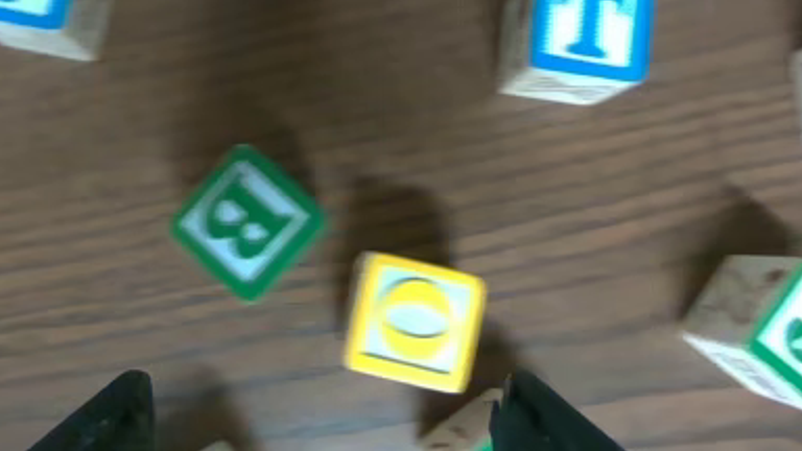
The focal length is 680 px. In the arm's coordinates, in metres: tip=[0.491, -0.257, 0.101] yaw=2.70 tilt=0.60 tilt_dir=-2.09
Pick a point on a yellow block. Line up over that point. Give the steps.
Yellow block: pixel (420, 355)
Spot straight below the gripper: (299, 338)
Offset right in the image ≈ 0.029 m
Offset up in the image ≈ -0.001 m
Image right, in the arm's axes = (cos(yaw), sin(yaw)) = (cos(2.70), sin(2.70)) = (-0.904, 0.427)
Image up, in the arm's axes = (-sin(yaw), cos(yaw)) = (-0.427, -0.904)
Move = offset right · image right + offset up · image up = 0.029 · (-0.904, 0.427) + (-0.001) · (-0.427, -0.904) = (-0.026, 0.013) m
New position = tip + move = (0.491, -0.257) + (-0.026, 0.013) = (0.465, -0.244) m
Length of the move = √((-0.026)² + 0.013²) = 0.029 m
Lined up already (within 0.02 m)? 0.029 ≥ 0.02, so no
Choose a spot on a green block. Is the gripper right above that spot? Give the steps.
Green block: pixel (247, 224)
Spot straight below the gripper: (299, 338)
Offset right in the image ≈ -0.014 m
Offset up in the image ≈ 0.031 m
Image right, in the arm's axes = (cos(yaw), sin(yaw)) = (cos(2.70), sin(2.70)) = (-0.904, 0.427)
Image up, in the arm's axes = (-sin(yaw), cos(yaw)) = (-0.427, -0.904)
Move = offset right · image right + offset up · image up = -0.014 · (-0.904, 0.427) + 0.031 · (-0.427, -0.904) = (-0.001, -0.034) m
New position = tip + move = (0.491, -0.257) + (-0.001, -0.034) = (0.490, -0.291) m
Length of the move = √((-0.001)² + (-0.034)²) = 0.034 m
Lined up (within 0.02 m)? 0.034 ≥ 0.02, so no
